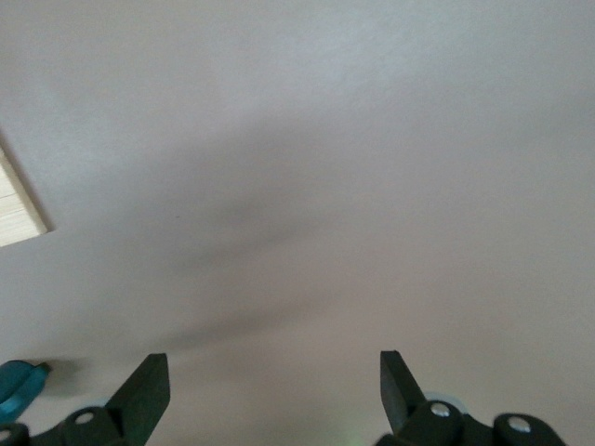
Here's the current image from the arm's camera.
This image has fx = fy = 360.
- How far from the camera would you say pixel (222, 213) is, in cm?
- 49.4 cm
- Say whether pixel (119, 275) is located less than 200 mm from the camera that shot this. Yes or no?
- No
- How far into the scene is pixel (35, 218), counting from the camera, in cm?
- 48.6 cm
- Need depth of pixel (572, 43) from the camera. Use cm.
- 41.3 cm
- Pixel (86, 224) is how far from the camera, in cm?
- 50.1 cm
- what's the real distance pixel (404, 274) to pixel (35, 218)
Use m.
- 0.521 m
